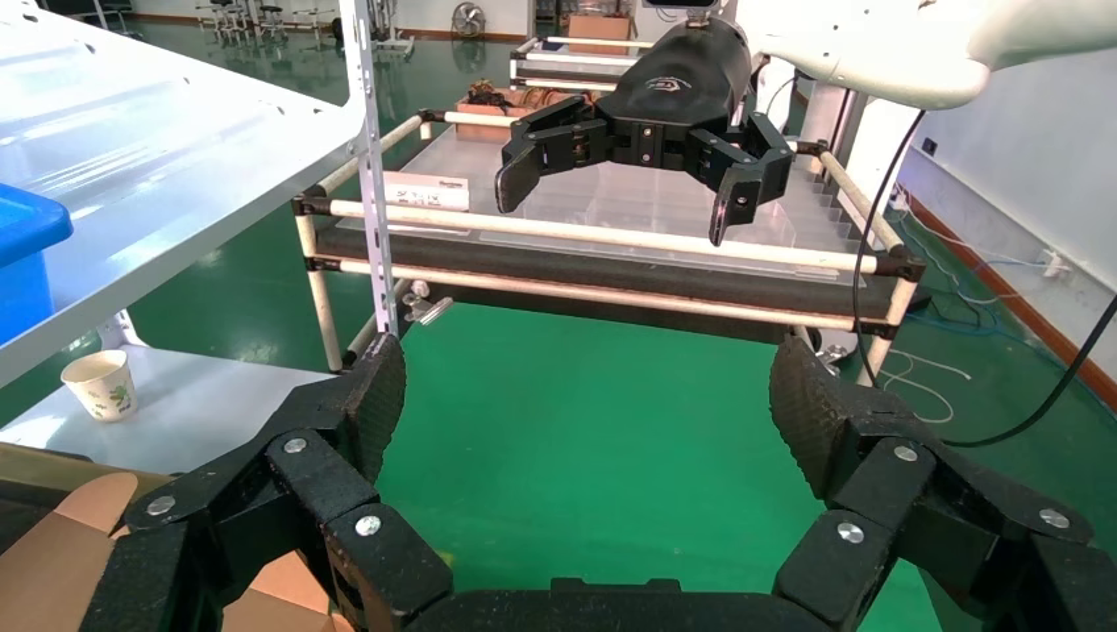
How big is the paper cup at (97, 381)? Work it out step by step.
Actual size ≈ 9.5 cm
Edges: (91, 355), (107, 420)
Apparent size = √((107 − 91)² + (420 − 355)²) = 67 px
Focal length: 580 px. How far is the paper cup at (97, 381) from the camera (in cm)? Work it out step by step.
Depth = focal length × actual size / apparent size = 580 × 9.5 / 67 = 82.2 cm
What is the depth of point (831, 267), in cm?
92.4
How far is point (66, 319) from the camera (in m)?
0.318
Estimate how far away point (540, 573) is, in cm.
51.7
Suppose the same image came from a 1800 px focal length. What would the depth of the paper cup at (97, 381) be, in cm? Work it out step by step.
Depth = focal length × actual size / apparent size = 1800 × 9.5 / 67 = 255.2 cm
